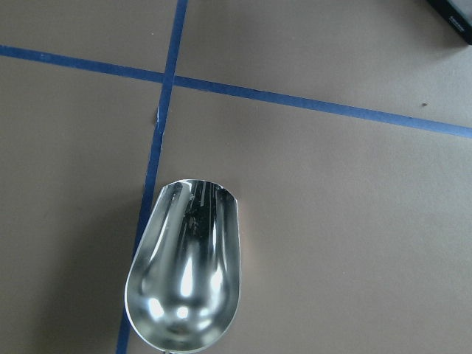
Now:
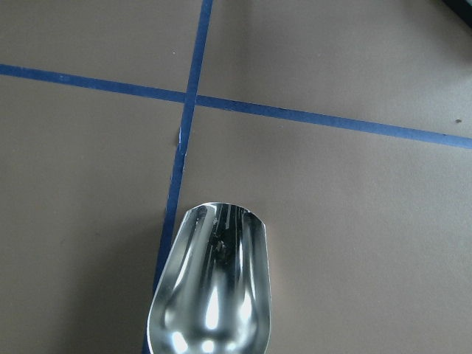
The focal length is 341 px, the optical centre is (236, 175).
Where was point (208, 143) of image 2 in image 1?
[185, 122]
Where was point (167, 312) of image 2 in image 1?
[144, 280]
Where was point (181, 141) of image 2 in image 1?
[159, 121]
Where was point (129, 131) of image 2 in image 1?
[108, 110]
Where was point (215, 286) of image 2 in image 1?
[190, 258]
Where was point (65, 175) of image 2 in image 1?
[46, 151]
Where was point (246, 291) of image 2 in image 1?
[218, 263]
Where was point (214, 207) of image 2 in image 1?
[189, 184]
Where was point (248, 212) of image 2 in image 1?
[221, 188]
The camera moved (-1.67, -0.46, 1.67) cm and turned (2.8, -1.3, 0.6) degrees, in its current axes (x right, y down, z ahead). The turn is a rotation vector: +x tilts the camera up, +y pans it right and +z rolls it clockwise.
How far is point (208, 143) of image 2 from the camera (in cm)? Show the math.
Match in image 1: (185, 122)
Lens distortion: small
With the camera's turn undone = (185, 122) rotated by (-2.8, 1.3, -0.6) degrees = (193, 140)
Parallax in x = 193 − 208 = -15 px
Pixels from centre = 193 − 236 = -43 px
Depth = (focal length × move right − pixels from centre × move ahead) / parallax = (341 × (-1.67) − (-43) × 1.67) / (-15) = (-569.47 − (-71.81)) / (-15) = -497.66 / (-15) = 33.2 cm
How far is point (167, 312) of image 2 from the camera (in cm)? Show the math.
Match in image 1: (144, 280)
Lens distortion: small
With the camera's turn undone = (144, 280) rotated by (-2.8, 1.3, -0.6) degrees = (152, 299)
Parallax in x = 152 − 167 = -15 px
Pixels from centre = 152 − 236 = -84 px
Depth = (focal length × move right − pixels from centre × move ahead) / parallax = (341 × (-1.67) − (-84) × 1.67) / (-15) = (-569.47 − (-140.28)) / (-15) = -429.19 / (-15) = 28.6 cm
